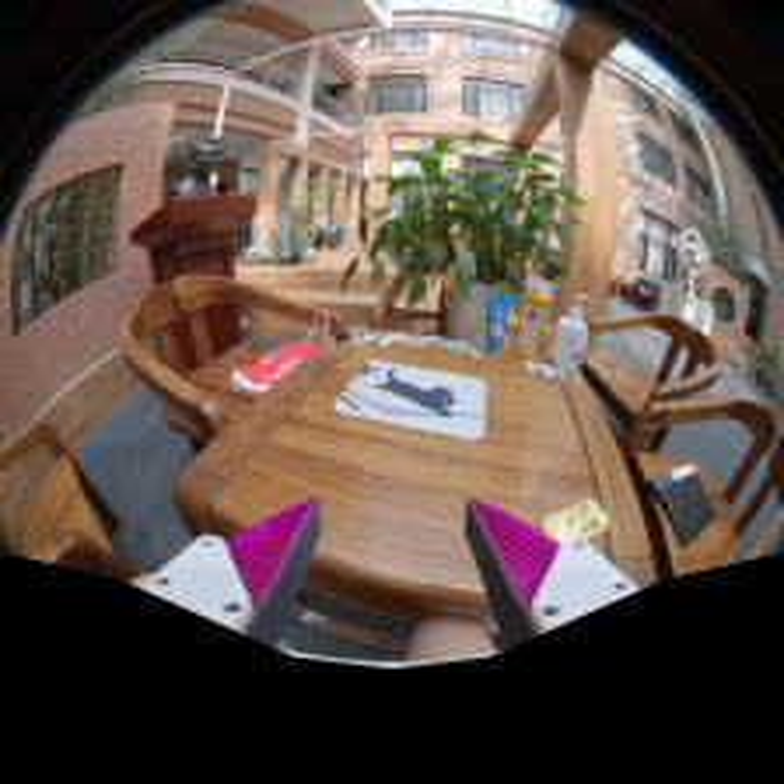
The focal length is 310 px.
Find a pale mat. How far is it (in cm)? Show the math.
Position in the image: (411, 404)
Endpoints: (347, 387), (485, 410)
Span in the image = sqrt((485 - 347)^2 + (410 - 387)^2) = 140 px
Actual span ≈ 26.2 cm
Depth = focal length * actual span / span in the image = 310 * 26.2 / 140 = 58.0 cm
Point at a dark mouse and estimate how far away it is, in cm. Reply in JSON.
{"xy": [435, 393], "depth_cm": 58.2}
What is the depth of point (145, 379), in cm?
58.0
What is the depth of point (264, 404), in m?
0.523
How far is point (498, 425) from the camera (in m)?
0.502
